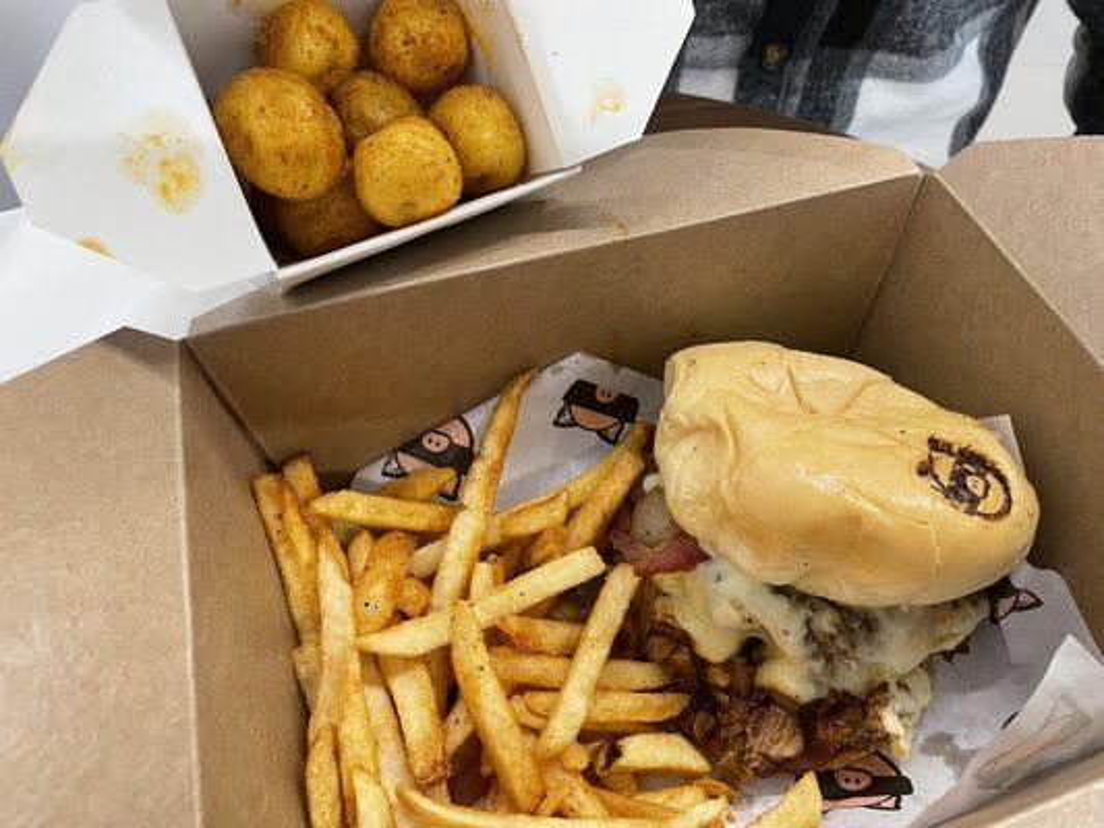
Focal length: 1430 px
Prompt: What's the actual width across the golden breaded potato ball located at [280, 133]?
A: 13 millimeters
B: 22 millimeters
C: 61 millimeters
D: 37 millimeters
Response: D

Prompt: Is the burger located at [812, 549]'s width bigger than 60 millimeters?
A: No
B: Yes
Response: B

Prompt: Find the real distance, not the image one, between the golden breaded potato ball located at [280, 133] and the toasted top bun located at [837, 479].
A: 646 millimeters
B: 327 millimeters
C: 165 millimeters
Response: C

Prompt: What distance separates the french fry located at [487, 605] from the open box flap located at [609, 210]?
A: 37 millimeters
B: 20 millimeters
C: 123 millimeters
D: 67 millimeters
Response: C

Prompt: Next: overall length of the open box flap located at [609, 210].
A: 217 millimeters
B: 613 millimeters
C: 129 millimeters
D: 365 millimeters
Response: A

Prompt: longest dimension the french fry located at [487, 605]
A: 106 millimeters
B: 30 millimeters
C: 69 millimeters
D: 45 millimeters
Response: C

